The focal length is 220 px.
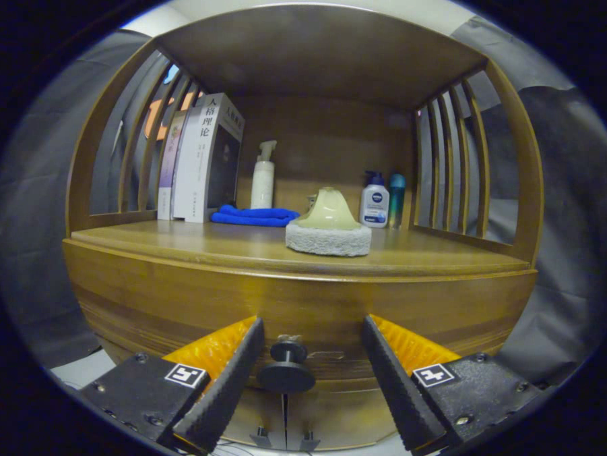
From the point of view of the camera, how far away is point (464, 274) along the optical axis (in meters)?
0.14

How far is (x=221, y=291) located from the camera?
5.24 inches

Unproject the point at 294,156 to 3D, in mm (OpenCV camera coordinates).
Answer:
(-23, -188, 476)

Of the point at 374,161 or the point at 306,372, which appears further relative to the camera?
the point at 374,161

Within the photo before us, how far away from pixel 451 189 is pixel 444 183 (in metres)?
0.02

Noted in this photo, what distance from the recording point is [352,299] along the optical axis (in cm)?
13.3

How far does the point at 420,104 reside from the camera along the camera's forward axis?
394mm

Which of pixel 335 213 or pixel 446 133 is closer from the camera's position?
pixel 335 213

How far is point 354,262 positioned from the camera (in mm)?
145

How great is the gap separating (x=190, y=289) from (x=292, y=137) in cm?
44.9

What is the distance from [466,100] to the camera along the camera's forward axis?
0.788ft

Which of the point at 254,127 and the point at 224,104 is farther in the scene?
the point at 254,127

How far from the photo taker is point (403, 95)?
1.240ft

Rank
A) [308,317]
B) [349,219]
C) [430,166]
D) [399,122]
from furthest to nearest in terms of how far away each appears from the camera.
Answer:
[399,122] > [430,166] > [349,219] > [308,317]

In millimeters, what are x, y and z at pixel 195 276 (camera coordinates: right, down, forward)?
(-75, 37, 132)

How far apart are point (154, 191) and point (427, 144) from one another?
0.59 meters

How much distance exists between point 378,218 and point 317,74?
0.40 meters

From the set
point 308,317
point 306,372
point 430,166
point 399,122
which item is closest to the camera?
point 306,372

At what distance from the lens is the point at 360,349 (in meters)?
0.14

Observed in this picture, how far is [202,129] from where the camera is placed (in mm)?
307

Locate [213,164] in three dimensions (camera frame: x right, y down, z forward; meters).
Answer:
(-0.157, -0.127, 0.342)

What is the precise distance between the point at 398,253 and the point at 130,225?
346mm

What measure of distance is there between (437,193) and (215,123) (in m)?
0.45
